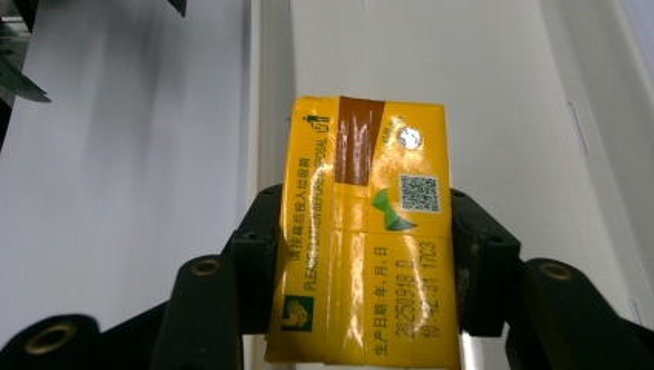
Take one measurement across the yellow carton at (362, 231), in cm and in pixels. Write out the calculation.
Real size ≈ 4.2 cm
Edges: (280, 228), (451, 235)
Size in the image = sqrt((451 - 280)^2 + (235 - 228)^2) = 171 px
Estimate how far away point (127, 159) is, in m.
0.202
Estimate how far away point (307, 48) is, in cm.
22.2
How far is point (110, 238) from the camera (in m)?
0.187
